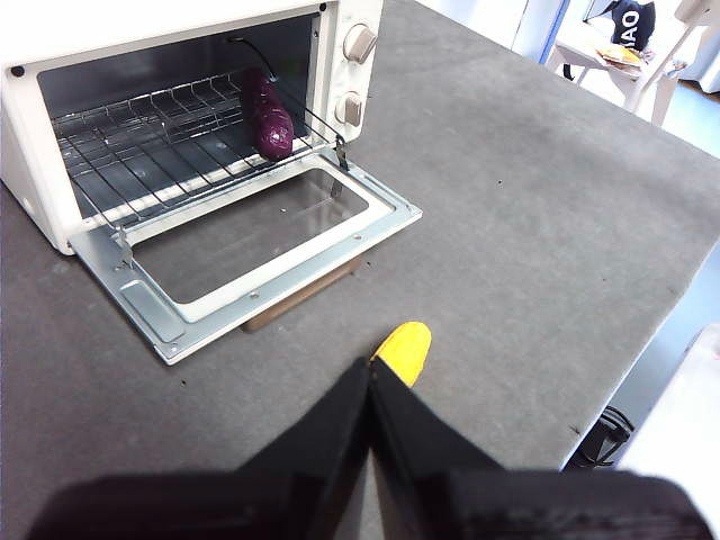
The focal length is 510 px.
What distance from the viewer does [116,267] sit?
1.381 ft

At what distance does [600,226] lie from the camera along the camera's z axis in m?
0.641

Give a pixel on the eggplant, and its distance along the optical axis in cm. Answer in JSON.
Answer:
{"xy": [270, 116], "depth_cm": 47.0}

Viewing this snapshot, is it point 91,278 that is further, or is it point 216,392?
point 91,278

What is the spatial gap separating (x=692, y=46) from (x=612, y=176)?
139.3 cm

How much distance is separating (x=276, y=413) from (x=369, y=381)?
31.6cm

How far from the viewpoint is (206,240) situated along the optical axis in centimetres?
52.2

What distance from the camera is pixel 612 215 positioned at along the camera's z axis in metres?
0.661

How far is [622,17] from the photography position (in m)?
1.841

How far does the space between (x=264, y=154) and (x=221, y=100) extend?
21.4 centimetres

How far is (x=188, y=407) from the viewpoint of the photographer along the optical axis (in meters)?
0.399

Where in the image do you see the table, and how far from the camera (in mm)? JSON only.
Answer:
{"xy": [530, 226], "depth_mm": 619}

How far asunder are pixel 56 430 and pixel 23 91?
23.7 centimetres

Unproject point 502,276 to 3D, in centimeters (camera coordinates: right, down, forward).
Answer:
(14.5, 0.6, 55.3)

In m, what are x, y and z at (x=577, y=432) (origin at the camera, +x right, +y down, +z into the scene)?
(0.179, 0.139, 0.440)

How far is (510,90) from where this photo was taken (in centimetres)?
85.4

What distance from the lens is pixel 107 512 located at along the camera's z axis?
0.172 ft

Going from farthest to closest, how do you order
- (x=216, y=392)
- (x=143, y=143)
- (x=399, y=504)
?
1. (x=143, y=143)
2. (x=216, y=392)
3. (x=399, y=504)

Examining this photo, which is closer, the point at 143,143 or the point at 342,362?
the point at 342,362
